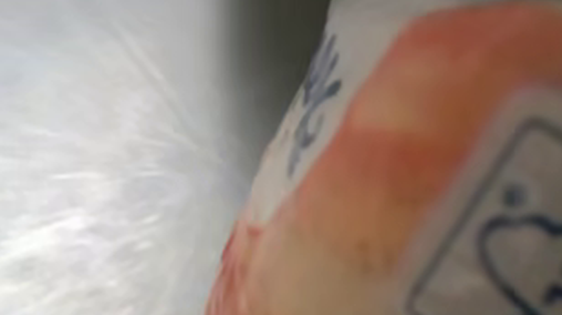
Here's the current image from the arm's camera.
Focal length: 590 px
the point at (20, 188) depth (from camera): 14 centimetres
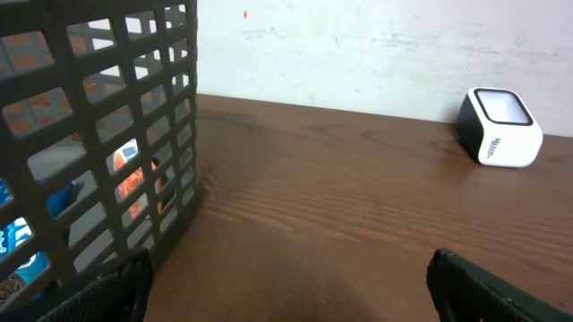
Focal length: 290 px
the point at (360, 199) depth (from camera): 38 centimetres
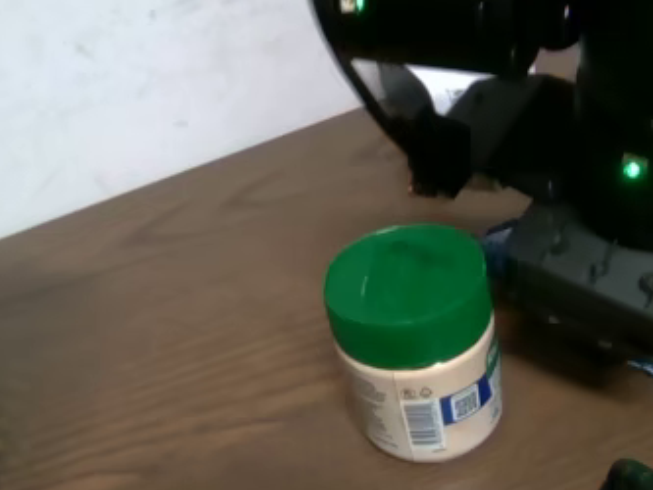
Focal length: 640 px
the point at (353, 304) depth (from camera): 25 centimetres
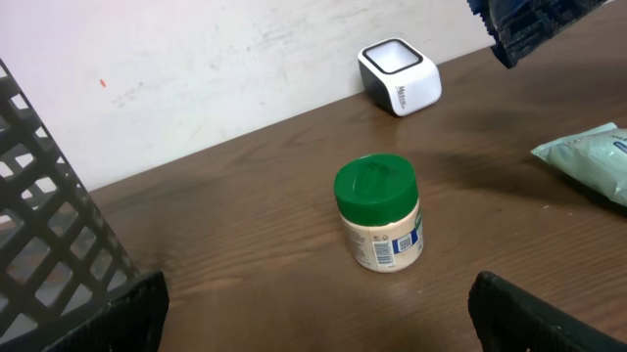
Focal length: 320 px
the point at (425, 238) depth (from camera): 30 centimetres
